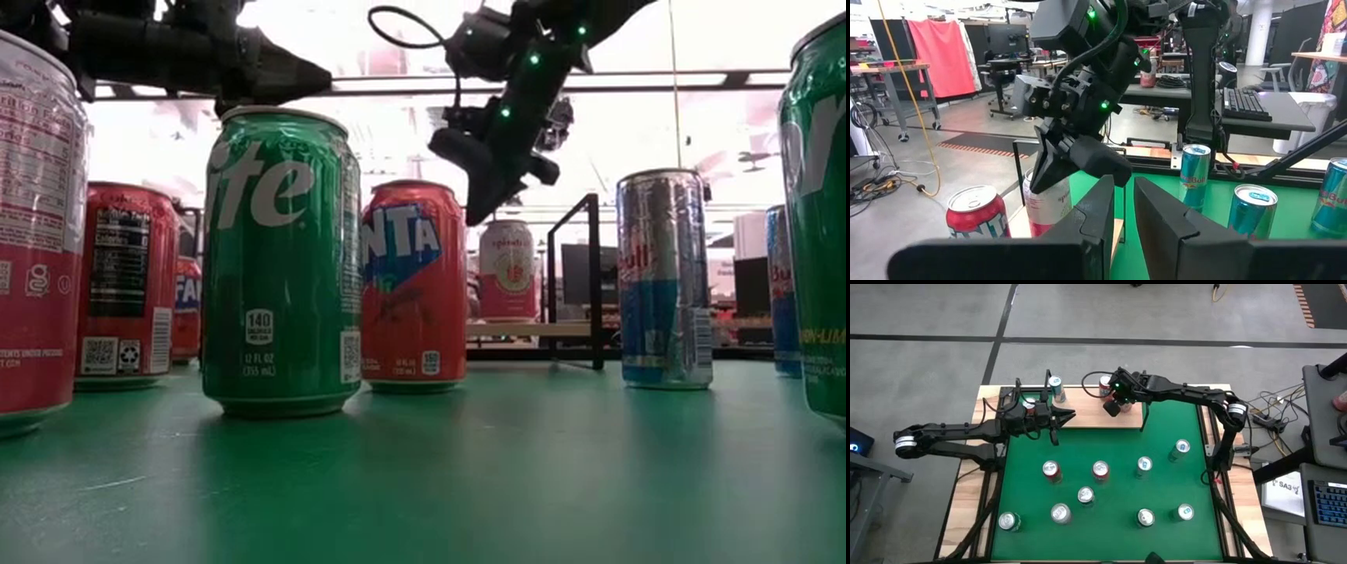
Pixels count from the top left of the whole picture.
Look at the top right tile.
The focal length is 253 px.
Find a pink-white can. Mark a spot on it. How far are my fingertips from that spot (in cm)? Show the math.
Where the fingertips would meet: pixel (1124, 186), depth ≈ 11.0 cm
Pink-white can: pixel (1045, 214), depth ≈ 37.0 cm
Ahead = object depth - fingertip depth = 37.0 - 11.0 = 26.0 cm
Right of the fingertips ≈ -9.2 cm
Down from the fingertips ≈ 8.7 cm
Distance = √(ahead² + right² + down²) = √(26.0² + (-9.2)² + 8.7²) = 28.9 cm
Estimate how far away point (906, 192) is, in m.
2.208
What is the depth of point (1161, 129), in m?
3.317
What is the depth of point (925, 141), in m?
3.372
